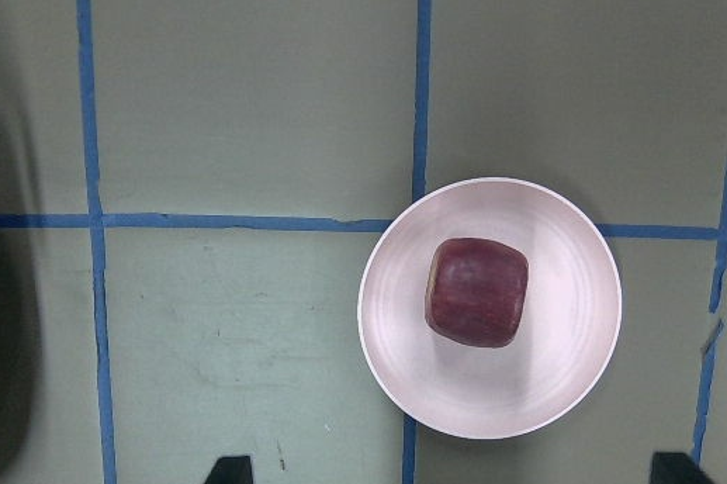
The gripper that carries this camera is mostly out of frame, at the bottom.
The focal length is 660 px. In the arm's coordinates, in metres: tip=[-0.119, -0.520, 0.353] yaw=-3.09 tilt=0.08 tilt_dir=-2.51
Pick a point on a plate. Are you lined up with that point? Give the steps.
Plate: pixel (470, 391)
Where the gripper would land: (399, 289)
Error right in the picture ≈ 0.054 m
Error up in the picture ≈ -0.081 m
Picture right, in the arm's axes = (cos(yaw), sin(yaw)) = (cos(-3.09), sin(-3.09)) = (-0.999, -0.052)
Picture up, in the arm's axes = (-sin(yaw), cos(yaw)) = (0.052, -0.999)
Move = error right * picture right + error up * picture up = 0.054 * (-0.999, -0.052) + (-0.081) * (0.052, -0.999) = (-0.058, 0.078) m
New position = tip + move = (-0.119, -0.520) + (-0.058, 0.078) = (-0.177, -0.442) m
Distance to move = sqrt((-0.058)^2 + 0.078^2) = 0.097 m
Lined up (within 0.02 m)? 0.097 >= 0.02, so no
